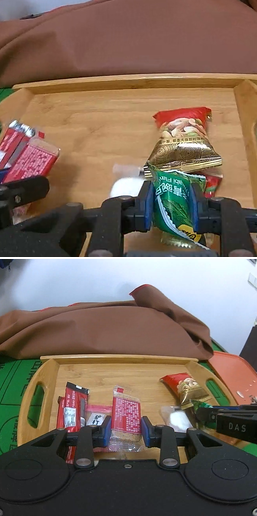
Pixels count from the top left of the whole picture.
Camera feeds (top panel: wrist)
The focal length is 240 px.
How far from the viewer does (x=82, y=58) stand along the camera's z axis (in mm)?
352

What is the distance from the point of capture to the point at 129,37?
1.147 feet

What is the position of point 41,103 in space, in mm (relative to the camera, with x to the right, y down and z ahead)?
(-131, -36, 342)

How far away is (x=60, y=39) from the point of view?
36.0cm

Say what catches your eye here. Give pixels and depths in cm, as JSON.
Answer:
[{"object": "green snack pouch", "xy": [176, 201], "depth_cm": 12.4}]

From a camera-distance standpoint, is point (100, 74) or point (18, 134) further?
point (100, 74)

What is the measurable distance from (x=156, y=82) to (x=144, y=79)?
0.015 meters

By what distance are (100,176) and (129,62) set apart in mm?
172

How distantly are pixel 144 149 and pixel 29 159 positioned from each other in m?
0.115

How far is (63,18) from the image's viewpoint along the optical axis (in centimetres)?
37.4

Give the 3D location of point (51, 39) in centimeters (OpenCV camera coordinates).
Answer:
(-13.0, -14.2, 36.1)

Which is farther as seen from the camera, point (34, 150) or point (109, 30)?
point (109, 30)

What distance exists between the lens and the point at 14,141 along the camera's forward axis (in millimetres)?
257

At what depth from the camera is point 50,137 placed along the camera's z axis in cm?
28.8

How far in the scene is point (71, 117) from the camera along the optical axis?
30.5 cm

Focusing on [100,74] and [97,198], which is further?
[100,74]

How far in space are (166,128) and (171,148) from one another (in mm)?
28

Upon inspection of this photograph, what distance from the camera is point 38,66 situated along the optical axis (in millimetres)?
369
